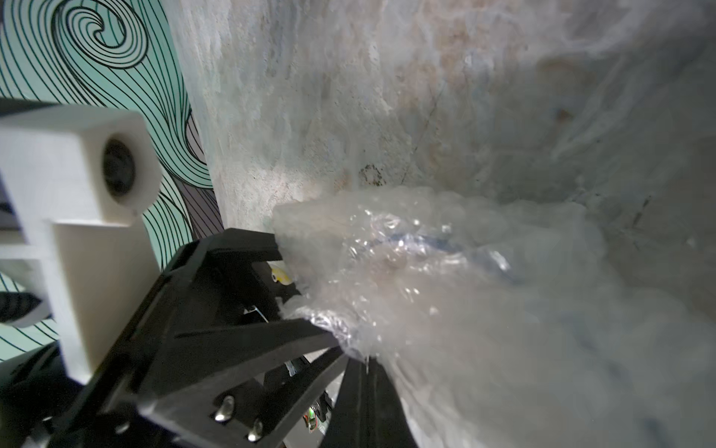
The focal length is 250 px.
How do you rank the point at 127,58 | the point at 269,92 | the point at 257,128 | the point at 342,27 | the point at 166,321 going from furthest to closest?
1. the point at 127,58
2. the point at 257,128
3. the point at 269,92
4. the point at 342,27
5. the point at 166,321

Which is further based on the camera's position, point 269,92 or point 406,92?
point 269,92

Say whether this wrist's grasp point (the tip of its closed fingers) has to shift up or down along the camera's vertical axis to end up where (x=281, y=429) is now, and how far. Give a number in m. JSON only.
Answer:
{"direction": "down", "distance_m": 0.034}

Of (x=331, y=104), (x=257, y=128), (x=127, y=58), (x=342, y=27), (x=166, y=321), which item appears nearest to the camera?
(x=166, y=321)

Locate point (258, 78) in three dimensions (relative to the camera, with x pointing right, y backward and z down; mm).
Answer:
(-102, -245, -130)

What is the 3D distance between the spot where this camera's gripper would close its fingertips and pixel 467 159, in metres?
0.094

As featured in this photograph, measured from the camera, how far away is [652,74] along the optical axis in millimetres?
73

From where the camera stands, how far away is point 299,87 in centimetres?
19.8

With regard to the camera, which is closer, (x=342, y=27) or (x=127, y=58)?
(x=342, y=27)

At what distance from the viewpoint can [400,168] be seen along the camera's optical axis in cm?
14.7

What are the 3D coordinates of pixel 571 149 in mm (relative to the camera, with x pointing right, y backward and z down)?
(75, -90, -24)

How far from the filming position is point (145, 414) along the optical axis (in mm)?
75

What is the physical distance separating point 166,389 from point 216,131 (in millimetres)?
398

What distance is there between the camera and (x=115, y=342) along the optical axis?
0.093 metres

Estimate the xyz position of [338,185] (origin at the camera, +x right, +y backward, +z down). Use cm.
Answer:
(-1.8, -19.4, -2.6)

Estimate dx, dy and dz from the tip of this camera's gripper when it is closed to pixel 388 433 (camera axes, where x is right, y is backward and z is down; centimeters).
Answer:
(0.5, 3.7, -0.5)

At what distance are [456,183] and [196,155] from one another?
0.581 metres

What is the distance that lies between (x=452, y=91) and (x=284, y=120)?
0.533 ft

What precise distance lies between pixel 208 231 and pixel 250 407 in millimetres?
577

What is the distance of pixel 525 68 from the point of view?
9.3 centimetres

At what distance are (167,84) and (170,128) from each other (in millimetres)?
75

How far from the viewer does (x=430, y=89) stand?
4.79 inches

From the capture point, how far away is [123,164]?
0.078 meters

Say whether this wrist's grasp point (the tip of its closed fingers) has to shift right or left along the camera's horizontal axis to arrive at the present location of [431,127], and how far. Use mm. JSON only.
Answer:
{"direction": "right", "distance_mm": 34}

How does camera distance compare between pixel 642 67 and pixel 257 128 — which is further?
pixel 257 128

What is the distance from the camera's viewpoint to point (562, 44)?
85 mm

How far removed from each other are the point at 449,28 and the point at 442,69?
0.047 ft
